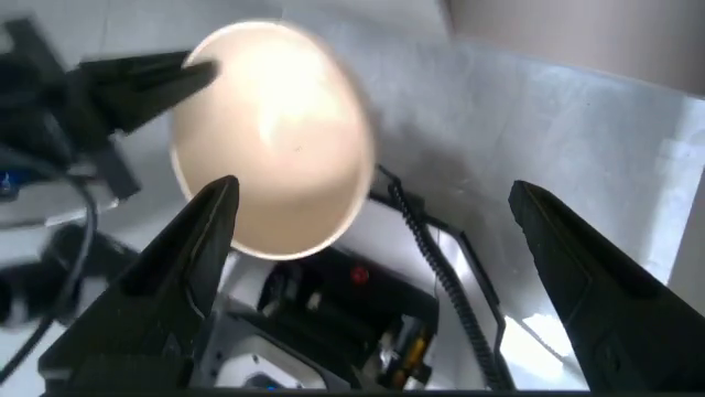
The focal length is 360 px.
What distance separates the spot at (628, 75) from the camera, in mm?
491 mm
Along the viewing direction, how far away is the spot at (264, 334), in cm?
41.6 cm
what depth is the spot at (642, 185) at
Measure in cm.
60.7 cm
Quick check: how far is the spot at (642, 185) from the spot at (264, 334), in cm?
64.6 cm
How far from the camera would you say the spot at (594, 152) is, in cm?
62.9 cm
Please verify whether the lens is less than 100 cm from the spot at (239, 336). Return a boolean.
True
